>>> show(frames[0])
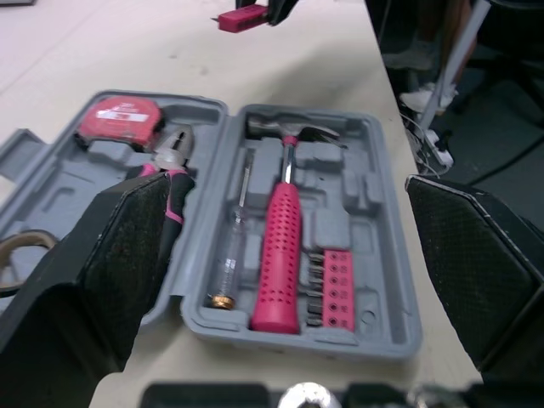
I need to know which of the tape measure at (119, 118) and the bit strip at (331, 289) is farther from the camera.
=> tape measure
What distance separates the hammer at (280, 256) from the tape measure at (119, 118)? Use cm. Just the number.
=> 17.2
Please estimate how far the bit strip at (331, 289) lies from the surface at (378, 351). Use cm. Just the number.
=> 3.8
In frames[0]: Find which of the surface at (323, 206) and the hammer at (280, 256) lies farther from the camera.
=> surface at (323, 206)
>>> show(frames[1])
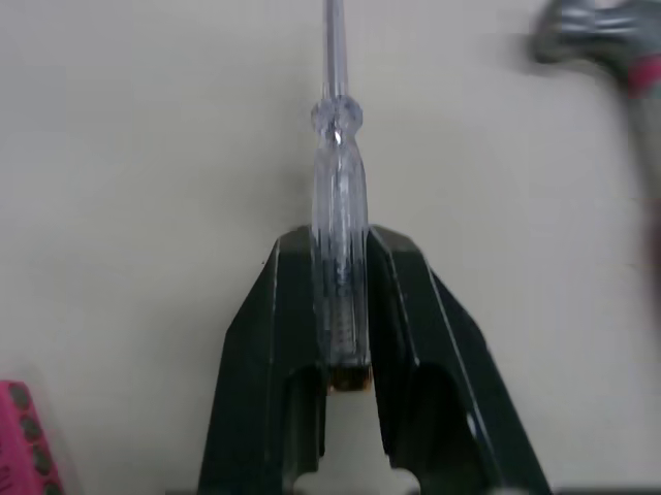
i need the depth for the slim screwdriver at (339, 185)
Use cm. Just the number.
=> 9.5
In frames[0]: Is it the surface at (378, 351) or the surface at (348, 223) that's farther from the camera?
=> surface at (348, 223)
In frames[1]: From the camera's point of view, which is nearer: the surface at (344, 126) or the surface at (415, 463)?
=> surface at (415, 463)
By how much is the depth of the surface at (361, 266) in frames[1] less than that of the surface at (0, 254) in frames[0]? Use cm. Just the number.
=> 9.3
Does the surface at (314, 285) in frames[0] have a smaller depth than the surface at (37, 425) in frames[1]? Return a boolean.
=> False
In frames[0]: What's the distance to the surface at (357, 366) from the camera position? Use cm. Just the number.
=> 17.3
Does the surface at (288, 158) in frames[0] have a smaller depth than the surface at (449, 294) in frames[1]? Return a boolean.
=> False
